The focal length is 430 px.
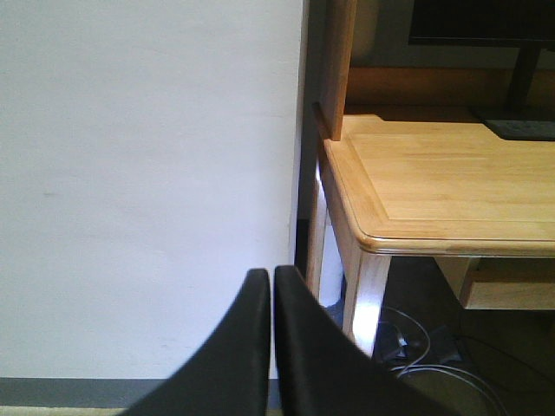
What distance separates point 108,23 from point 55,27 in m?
0.080

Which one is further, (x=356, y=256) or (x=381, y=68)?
(x=381, y=68)

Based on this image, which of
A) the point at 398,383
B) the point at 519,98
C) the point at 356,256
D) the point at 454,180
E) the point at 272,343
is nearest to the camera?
the point at 398,383

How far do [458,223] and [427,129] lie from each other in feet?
1.073

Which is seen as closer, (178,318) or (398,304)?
(178,318)

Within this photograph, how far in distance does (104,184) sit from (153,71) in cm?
23.3

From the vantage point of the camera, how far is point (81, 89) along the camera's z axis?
0.701 m

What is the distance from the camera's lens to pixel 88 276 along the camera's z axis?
881 mm

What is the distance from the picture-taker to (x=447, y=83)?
0.915m

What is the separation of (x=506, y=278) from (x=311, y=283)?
2.002 ft

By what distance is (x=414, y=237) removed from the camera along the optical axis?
1.633 ft

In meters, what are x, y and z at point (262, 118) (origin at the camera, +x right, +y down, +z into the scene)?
(-0.008, -0.122, 0.726)

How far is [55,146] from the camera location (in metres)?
0.748

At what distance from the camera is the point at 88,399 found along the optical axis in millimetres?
1038

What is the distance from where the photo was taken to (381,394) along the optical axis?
0.205 feet

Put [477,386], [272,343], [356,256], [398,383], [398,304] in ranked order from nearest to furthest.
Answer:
[398,383], [272,343], [356,256], [477,386], [398,304]

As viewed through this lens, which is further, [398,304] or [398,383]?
[398,304]

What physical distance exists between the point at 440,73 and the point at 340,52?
1.092ft

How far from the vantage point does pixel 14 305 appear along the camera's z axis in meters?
0.917

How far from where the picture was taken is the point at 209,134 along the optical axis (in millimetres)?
740

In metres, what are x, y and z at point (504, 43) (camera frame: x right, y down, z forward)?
(0.411, -0.255, 0.752)

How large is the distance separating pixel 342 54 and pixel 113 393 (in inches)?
36.27

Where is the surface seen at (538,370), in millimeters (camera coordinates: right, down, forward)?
(757, 505, 1209)
